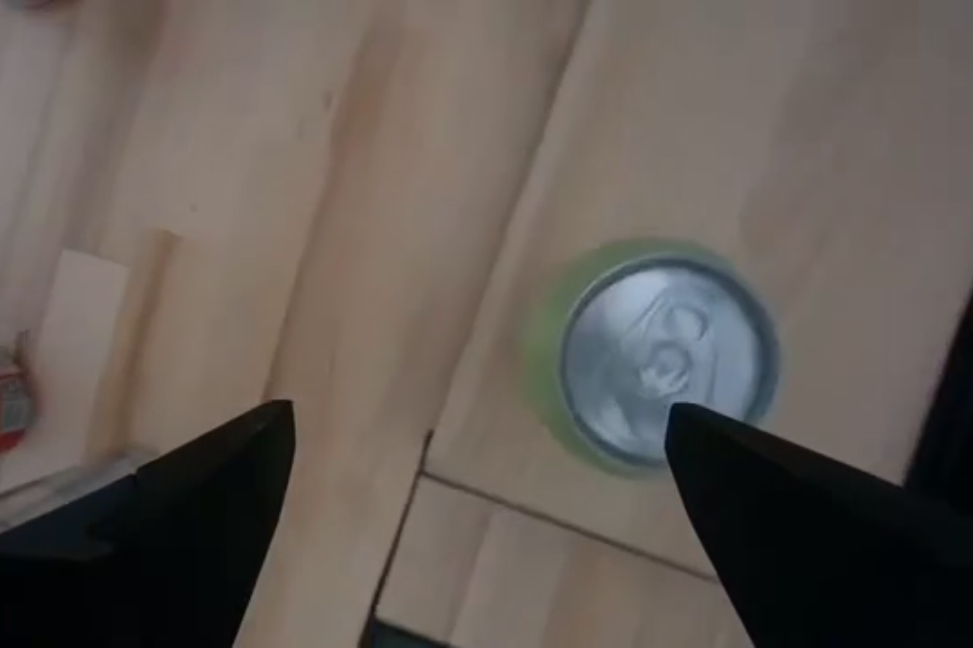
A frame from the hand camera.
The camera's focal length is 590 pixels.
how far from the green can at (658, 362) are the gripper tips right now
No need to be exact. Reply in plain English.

Straight-line range from the fingertips to the green can at (658, 362): 6cm.

